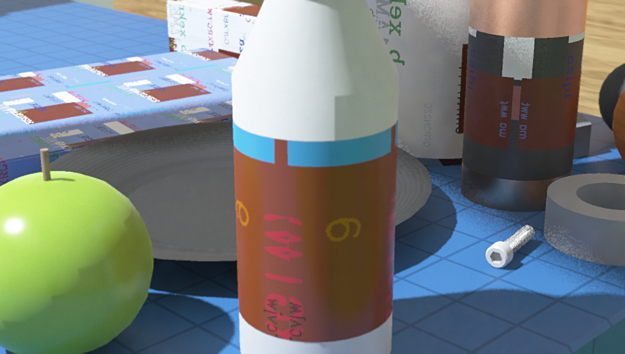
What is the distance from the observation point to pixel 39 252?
28.9cm

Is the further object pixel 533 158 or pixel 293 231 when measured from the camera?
pixel 533 158

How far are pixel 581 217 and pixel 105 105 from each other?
28.6 centimetres

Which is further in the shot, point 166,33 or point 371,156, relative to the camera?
point 166,33

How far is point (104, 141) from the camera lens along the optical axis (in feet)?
1.586

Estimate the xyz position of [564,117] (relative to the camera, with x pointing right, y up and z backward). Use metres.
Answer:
(0.111, 0.026, -0.428)

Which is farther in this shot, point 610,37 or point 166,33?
point 610,37

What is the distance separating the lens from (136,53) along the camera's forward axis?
0.743 metres

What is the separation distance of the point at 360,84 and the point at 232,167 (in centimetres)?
21.6

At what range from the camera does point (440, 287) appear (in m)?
0.367

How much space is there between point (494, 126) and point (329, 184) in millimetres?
168

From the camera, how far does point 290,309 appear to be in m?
0.296

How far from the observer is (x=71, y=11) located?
0.910 metres

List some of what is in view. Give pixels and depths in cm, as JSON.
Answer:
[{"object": "bolt", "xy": [508, 248], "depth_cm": 38.1}]

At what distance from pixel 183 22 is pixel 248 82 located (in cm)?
44.5

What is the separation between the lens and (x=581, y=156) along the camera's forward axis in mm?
510

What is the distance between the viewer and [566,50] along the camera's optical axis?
16.39 inches

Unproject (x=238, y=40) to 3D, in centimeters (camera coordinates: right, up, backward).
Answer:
(-5.1, 9.4, -67.2)
